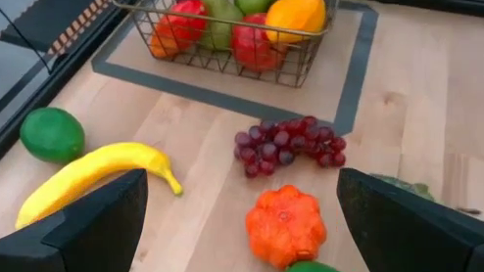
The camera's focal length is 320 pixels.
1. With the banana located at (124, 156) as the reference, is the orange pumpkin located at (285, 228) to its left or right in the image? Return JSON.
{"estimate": "right"}
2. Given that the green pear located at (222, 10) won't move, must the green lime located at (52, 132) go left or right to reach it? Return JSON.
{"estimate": "right"}
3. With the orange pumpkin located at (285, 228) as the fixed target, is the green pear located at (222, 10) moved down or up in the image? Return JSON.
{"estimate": "down"}
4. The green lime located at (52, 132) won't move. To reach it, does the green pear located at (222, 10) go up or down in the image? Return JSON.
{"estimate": "down"}
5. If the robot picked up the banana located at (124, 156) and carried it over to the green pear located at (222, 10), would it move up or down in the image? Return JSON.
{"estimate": "up"}
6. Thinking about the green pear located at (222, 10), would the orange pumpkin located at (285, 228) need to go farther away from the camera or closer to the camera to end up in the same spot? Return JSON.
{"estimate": "farther"}
